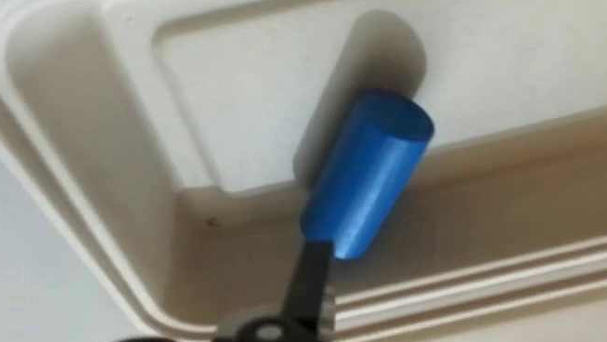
Q: Let me know the depth of the spot at (263, 172). Measure in inches. No need to be exact.
A: approximately 11 inches
Q: Let me know the depth of the spot at (468, 77). Measure in inches. No need to be exact.
A: approximately 10 inches
Q: Let me know the depth of the spot at (6, 248). Measure in inches. No need to be exact.
A: approximately 12 inches
Q: Let me know the depth of the spot at (419, 186). Measure in inches. No need to be exact.
A: approximately 11 inches
Q: Let me know the depth of the spot at (572, 130). Measure in inches. No need to be exact.
A: approximately 11 inches
Q: Let me know the depth of the spot at (479, 19). Measure in inches. No need to be exact.
A: approximately 9 inches
Q: Quick one: depth of the spot at (231, 124)? Measure in inches. No need to be exact.
A: approximately 10 inches
